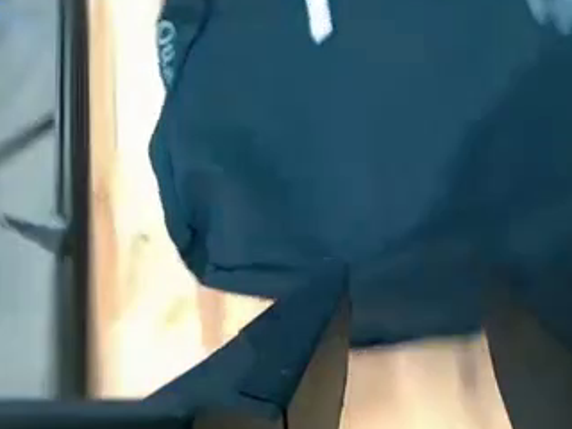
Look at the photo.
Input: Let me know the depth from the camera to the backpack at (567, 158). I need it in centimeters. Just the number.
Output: 21.0
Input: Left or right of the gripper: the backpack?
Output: right
